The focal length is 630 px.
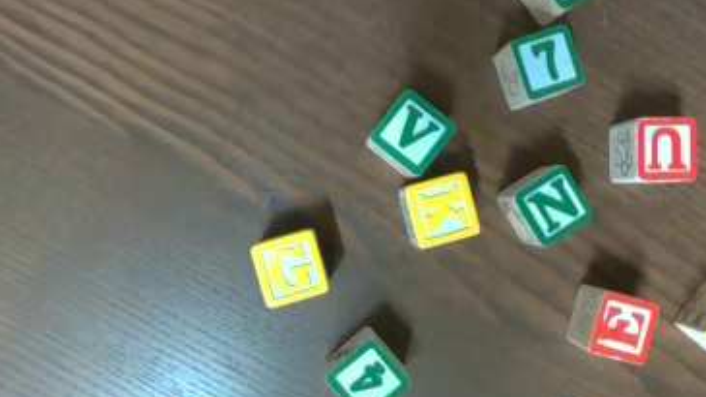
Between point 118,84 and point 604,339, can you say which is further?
point 118,84

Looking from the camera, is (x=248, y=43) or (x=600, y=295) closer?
(x=600, y=295)

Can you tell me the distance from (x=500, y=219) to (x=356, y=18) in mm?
127

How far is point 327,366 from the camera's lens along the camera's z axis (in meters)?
0.32

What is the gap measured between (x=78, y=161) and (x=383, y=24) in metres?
0.17

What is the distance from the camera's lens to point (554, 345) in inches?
12.81

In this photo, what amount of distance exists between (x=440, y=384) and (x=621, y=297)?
0.329 ft

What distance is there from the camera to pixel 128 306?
0.32m

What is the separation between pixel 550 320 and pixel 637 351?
0.148ft

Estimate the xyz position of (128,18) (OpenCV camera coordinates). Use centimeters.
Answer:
(-11.3, -9.0, 31.9)

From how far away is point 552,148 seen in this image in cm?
32.7

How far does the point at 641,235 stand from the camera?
32.8 cm

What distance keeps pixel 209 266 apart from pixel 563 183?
7.02 inches

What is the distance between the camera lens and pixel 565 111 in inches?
12.88

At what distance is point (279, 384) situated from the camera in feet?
1.05

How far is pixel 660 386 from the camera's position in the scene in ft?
1.07

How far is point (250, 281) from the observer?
0.32 meters

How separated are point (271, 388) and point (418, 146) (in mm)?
143

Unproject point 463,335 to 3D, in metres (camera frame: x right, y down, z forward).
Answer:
(0.057, 0.071, 0.324)

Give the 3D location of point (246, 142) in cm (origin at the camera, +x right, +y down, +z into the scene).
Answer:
(-5.4, -2.8, 32.0)

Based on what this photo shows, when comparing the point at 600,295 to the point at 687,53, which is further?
the point at 687,53
